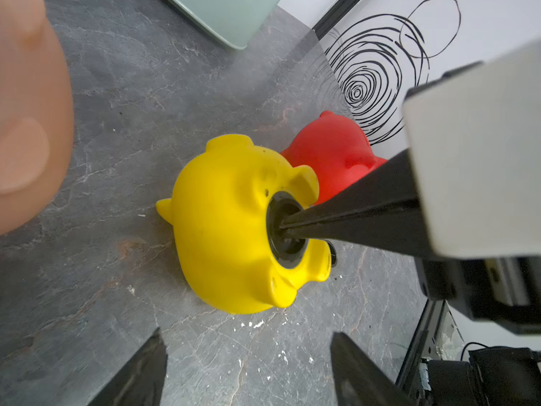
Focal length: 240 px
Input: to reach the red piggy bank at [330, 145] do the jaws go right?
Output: Yep.
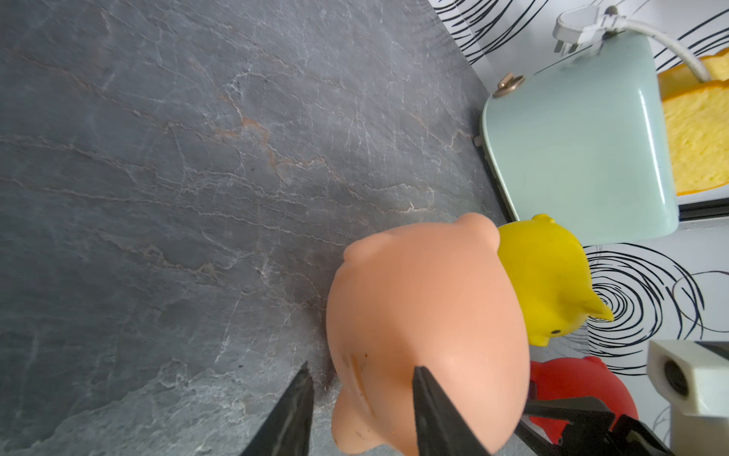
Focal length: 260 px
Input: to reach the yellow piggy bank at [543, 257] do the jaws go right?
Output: Yep.
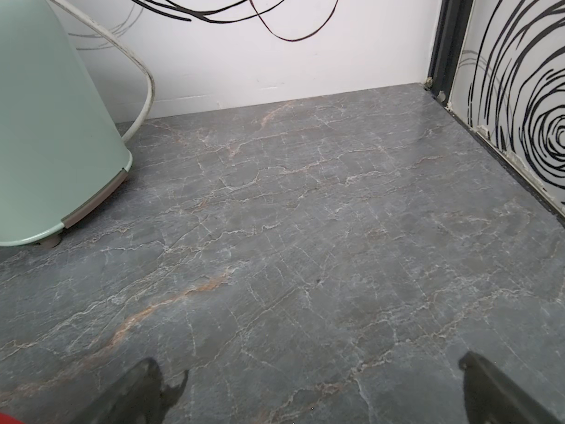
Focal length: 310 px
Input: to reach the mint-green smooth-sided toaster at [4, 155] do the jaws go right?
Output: Nope.
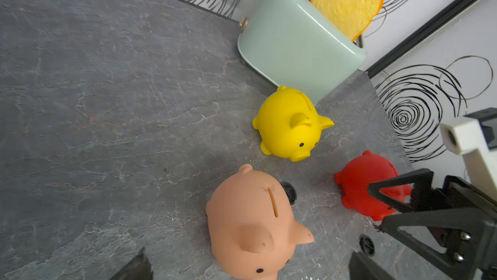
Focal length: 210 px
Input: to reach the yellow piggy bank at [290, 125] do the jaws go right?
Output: Yep.
